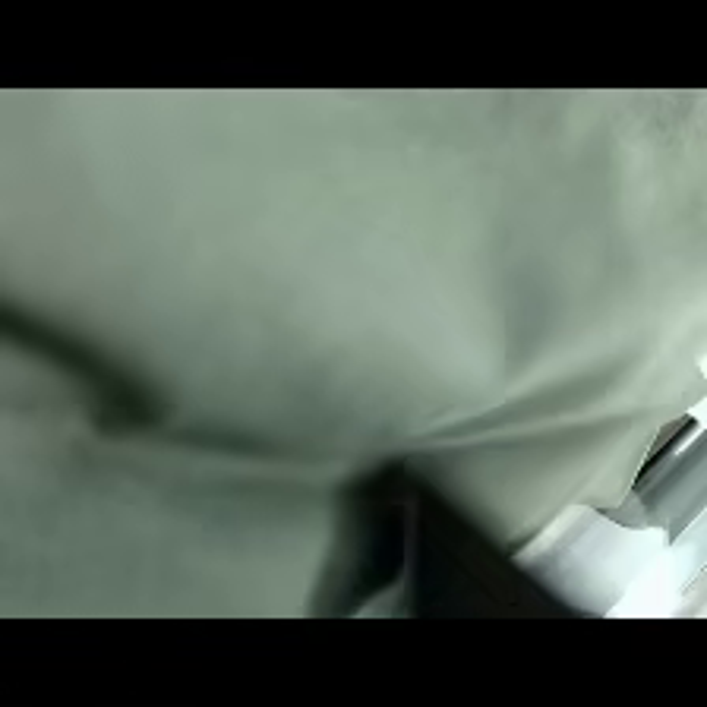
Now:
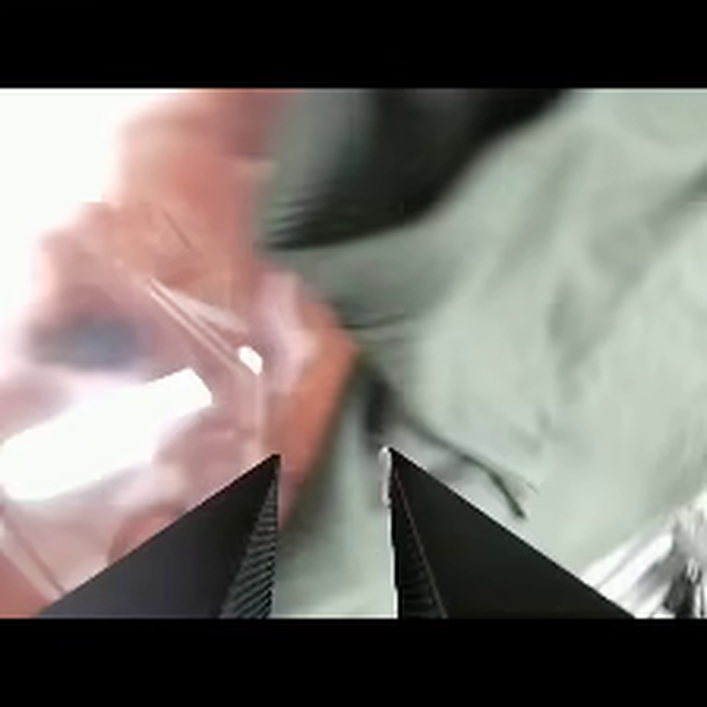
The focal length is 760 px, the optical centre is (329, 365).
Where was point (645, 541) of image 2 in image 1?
out of view
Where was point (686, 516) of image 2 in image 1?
out of view
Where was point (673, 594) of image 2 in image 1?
out of view
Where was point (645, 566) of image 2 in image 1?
out of view
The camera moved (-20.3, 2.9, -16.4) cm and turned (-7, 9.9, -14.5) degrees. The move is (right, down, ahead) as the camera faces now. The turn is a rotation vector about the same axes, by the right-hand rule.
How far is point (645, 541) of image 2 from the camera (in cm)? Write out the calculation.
Same point in image 1: out of view, so can't triangulate
Depth by eye: about 59.5 cm
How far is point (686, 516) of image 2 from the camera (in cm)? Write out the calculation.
Same point in image 1: out of view, so can't triangulate
Depth by eye: about 61.3 cm
